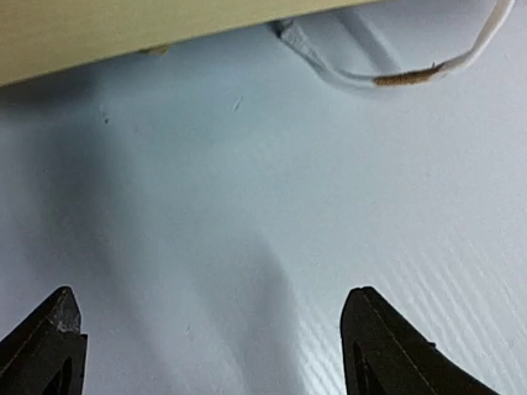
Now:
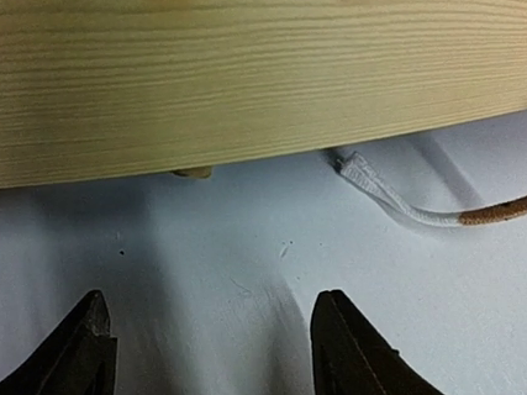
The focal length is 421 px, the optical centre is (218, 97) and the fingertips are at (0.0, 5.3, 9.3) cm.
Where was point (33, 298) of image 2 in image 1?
[38, 171]
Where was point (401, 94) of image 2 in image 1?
out of view
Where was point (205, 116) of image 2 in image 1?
[167, 7]
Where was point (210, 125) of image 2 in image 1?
[171, 13]
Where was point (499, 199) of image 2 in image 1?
[407, 65]
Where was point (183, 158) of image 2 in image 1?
[153, 38]
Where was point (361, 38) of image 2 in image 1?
out of view
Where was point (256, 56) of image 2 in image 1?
out of view
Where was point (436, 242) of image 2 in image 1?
[360, 99]
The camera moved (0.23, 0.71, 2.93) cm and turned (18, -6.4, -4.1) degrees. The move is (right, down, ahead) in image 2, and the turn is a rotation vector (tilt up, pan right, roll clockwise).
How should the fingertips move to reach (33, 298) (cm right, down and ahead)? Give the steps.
Match in image 1: (38, 171)
Lens distortion: too large to triangulate
Depth ≈ 11.5 cm
Right of the camera ≈ -5.9 cm
Down from the camera ≈ 6.4 cm
From the fingertips = (right, down, depth) - fingertips = (-5.9, 6.4, 11.5) - (0.0, 5.3, 9.3) = (-5.9, 1.1, 2.2) cm
Between the fingers? no
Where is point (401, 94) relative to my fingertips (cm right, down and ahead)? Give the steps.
Match in image 1: out of view, so can't triangulate
Depth ≈ 8.9 cm
Right of the camera ≈ 4.1 cm
Down from the camera ≈ -0.1 cm
From the fingertips = (right, down, depth) - fingertips = (4.1, -0.1, 8.9) - (0.0, 5.3, 9.3) = (4.1, -5.4, -0.4) cm
Between the fingers? no
